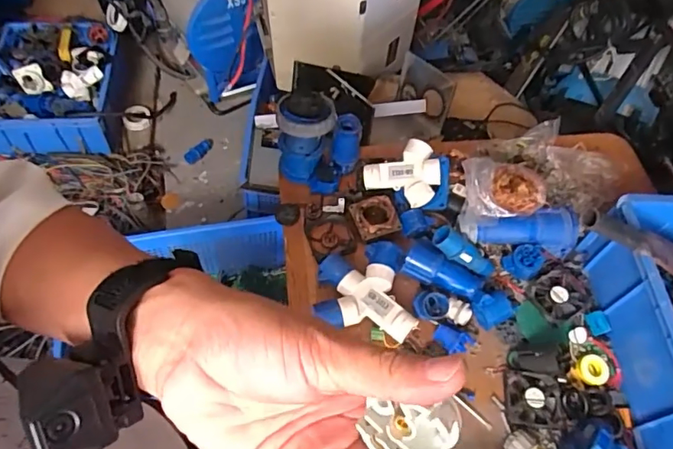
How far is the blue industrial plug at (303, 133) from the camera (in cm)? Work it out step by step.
Endpoints: (309, 93), (301, 185)
Actual span: about 18.0 cm
Apparent span = sqrt((309 - 301)^2 + (185 - 93)^2) = 92 px
Focal length: about 500 px
Depth = focal length * actual span / apparent span = 500 * 18.0 / 92 = 97.8 cm
